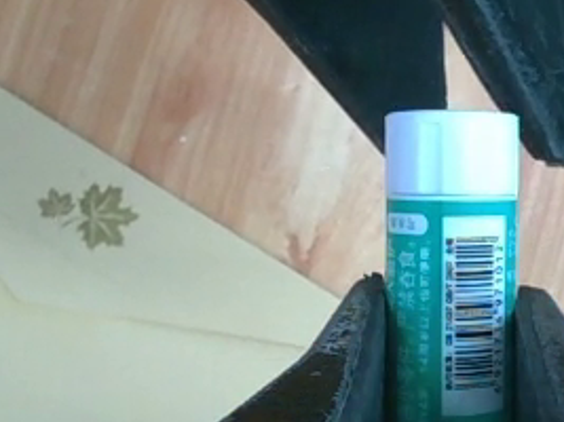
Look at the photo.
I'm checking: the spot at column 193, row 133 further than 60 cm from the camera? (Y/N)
N

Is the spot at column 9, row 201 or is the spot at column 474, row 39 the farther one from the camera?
The spot at column 9, row 201

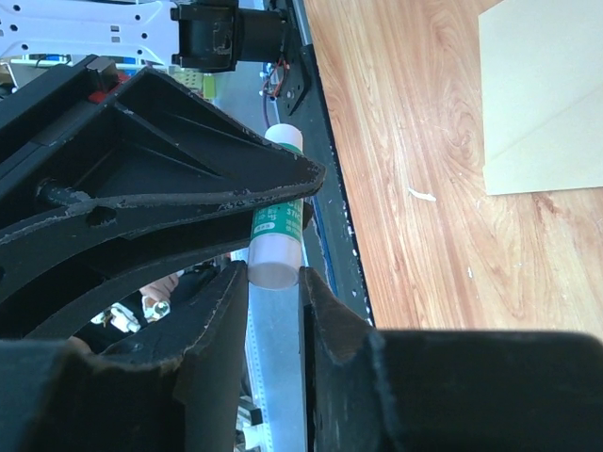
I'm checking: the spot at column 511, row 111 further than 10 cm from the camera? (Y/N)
Y

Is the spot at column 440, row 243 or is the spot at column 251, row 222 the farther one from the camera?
The spot at column 440, row 243

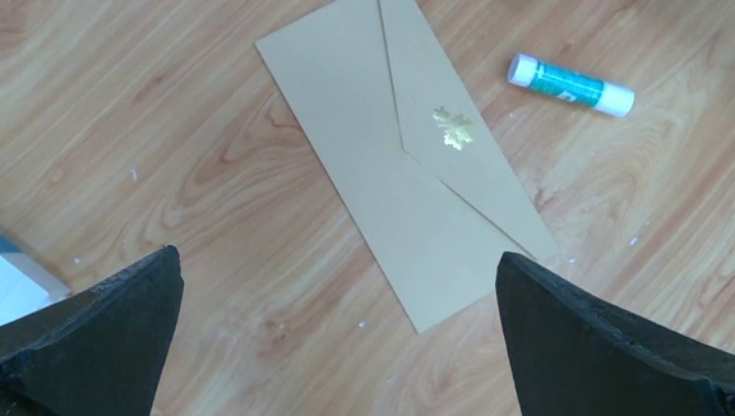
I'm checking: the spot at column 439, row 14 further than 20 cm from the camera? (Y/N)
Y

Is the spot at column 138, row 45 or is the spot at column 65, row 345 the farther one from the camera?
The spot at column 138, row 45

